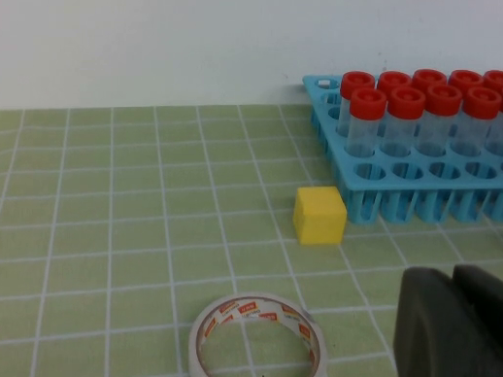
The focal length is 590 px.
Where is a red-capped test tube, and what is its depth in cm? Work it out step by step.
Location: (443, 107)
Endpoints: (432, 155), (446, 86)
Apparent span = √((446 - 432)² + (155 - 86)²) = 70 px
Real span ≈ 6.4 cm
Depth = focal length · real span / apparent span = 590 · 6.4 / 70 = 53.9 cm
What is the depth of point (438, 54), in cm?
67.9
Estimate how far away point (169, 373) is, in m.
0.387
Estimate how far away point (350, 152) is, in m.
0.524
